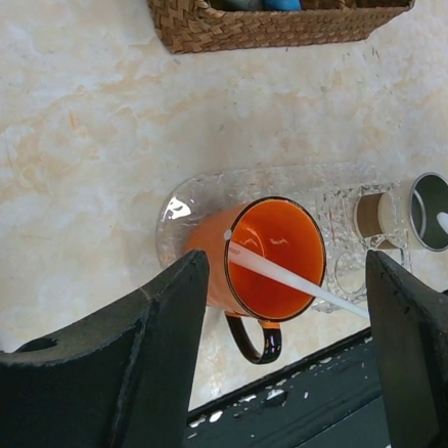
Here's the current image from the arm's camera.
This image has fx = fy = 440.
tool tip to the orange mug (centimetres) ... 22.4
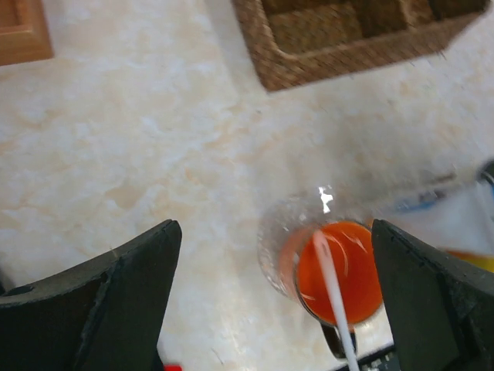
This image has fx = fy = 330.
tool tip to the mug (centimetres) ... 16.8
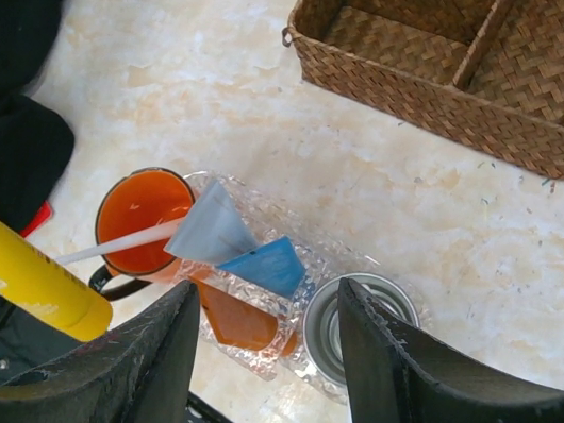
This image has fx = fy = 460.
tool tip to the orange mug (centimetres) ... 27.5
